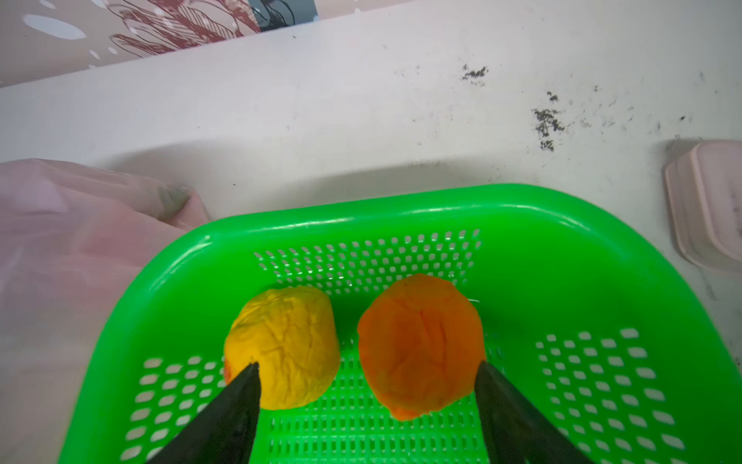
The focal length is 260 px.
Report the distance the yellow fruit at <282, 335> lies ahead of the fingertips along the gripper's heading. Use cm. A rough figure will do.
roughly 4 cm
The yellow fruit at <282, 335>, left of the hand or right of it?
left
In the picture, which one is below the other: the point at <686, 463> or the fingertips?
the point at <686, 463>
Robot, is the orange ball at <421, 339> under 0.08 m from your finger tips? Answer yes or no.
yes
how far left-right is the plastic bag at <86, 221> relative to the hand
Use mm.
178 mm left
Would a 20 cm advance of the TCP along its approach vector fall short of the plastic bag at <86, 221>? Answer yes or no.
no
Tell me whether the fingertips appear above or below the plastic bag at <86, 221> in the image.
below
